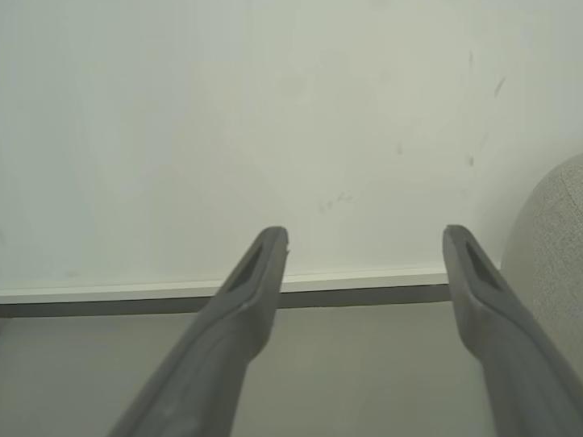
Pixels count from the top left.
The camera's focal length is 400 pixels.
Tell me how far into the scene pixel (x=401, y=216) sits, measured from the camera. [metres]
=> About 0.532 metres.
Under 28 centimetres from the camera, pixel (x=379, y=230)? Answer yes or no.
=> No.
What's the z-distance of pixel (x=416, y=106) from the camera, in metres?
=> About 0.442 metres.
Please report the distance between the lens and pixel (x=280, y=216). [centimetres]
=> About 58.5 centimetres.
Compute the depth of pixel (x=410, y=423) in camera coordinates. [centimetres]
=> About 46.9 centimetres.
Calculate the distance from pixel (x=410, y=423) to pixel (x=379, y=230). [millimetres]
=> About 259 millimetres.
